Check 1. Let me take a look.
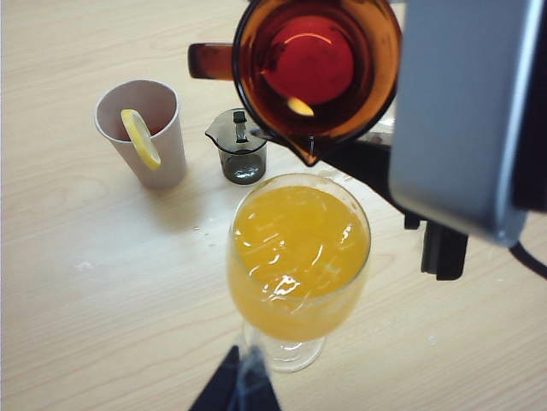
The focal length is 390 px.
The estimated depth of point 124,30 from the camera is 54.4 centimetres.
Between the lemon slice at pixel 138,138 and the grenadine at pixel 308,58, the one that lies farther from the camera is the lemon slice.
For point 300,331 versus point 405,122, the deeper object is point 300,331.
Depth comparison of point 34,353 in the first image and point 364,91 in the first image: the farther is point 34,353 in the first image.
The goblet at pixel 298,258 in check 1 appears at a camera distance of 16.8 centimetres.
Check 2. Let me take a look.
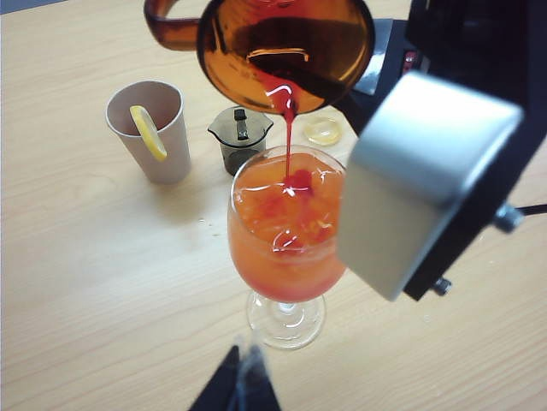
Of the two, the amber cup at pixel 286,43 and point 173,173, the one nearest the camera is the amber cup at pixel 286,43.
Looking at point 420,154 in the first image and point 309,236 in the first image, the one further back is point 309,236 in the first image.
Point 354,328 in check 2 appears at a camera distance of 35.9 centimetres.
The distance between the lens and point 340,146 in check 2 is 47.1 centimetres.
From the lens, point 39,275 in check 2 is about 38.5 centimetres away.
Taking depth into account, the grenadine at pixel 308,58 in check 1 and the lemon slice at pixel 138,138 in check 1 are 19.3 centimetres apart.
